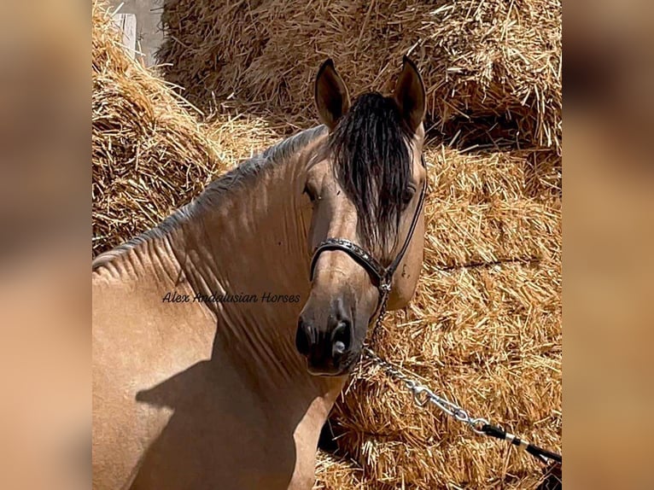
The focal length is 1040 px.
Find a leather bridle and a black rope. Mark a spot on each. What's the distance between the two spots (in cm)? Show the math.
Leather bridle: at (370, 261), depth ≈ 195.7 cm
Black rope: at (521, 443), depth ≈ 211.3 cm
Difference across the image ≈ 48.5 cm
Depth difference = 211.3 − 195.7 = 15.6 cm
Straight-line distance = √(difference across the image² + depth difference²) = √(48.5² + 15.6²) = 50.9 cm
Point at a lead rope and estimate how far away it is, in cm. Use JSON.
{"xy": [453, 407], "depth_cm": 226.4}
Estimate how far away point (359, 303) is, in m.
1.942
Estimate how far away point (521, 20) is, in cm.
280.3
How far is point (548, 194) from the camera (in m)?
2.867
